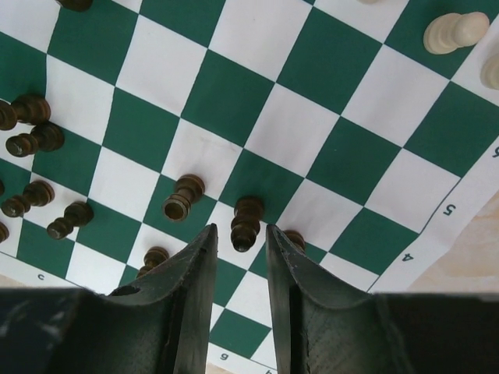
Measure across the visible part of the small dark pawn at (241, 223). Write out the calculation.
Actual span ≈ 1.4 cm
Edge pixels: (232, 221), (259, 227)
Span in pixels = √((259 − 232)² + (227 − 221)²) = 28 px
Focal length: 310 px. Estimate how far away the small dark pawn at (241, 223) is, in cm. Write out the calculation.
Depth = focal length × actual span / span in pixels = 310 × 1.4 / 28 = 15.5 cm
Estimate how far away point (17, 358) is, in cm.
2.9
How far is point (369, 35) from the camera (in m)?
0.140
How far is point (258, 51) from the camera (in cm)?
14.7
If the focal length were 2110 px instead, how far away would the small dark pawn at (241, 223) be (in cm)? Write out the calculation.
Depth = focal length × actual span / span in pixels = 2110 × 1.4 / 28 = 105.5 cm
